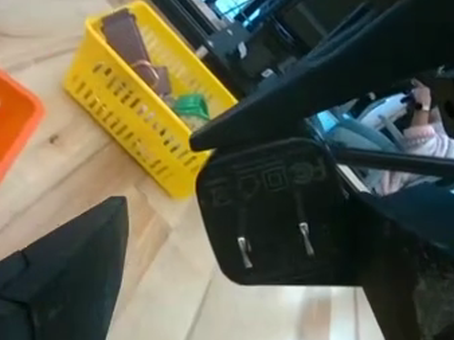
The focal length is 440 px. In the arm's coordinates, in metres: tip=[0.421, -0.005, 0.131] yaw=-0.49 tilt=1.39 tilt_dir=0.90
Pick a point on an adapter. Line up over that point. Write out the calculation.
Adapter: pixel (286, 222)
Spot straight below the gripper: (242, 214)
Offset right in the image ≈ 0.006 m
Offset up in the image ≈ -0.006 m
Image right, in the arm's axes = (cos(yaw), sin(yaw)) = (cos(-0.49), sin(-0.49)) = (0.882, -0.471)
Image up, in the arm's axes = (-sin(yaw), cos(yaw)) = (0.471, 0.882)
Move = offset right × image right + offset up × image up = 0.006 × (0.882, -0.471) + (-0.006) × (0.471, 0.882) = (0.002, -0.008) m
Target = tip + move = (0.421, -0.005) + (0.002, -0.008) = (0.423, -0.013) m
Distance to move = √(0.002² + (-0.008)²) = 0.008 m
Already lined up (within 0.02 m)? 0.008 < 0.02, so yes
